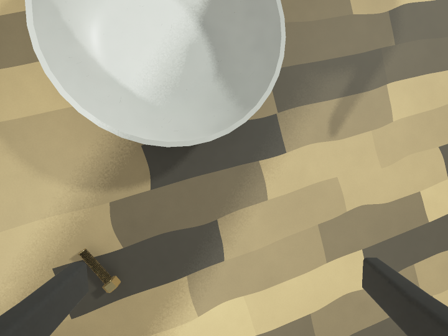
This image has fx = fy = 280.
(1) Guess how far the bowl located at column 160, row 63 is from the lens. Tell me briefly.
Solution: 0.189 meters or so.
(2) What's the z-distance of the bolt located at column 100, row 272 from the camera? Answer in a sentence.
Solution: The bolt located at column 100, row 272 sits about 0.176 meters away.
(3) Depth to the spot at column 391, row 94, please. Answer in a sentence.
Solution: The spot at column 391, row 94 sits about 0.240 meters away.
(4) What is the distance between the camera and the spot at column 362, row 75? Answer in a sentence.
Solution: I'd say 0.233 meters.
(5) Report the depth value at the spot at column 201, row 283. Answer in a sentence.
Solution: It's about 0.199 meters away.
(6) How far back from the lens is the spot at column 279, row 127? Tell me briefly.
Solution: 0.214 meters or so.
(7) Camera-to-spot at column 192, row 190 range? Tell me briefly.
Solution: Looks like 0.198 meters.
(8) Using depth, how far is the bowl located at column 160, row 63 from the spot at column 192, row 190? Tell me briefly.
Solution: Straight line: 0.091 meters.
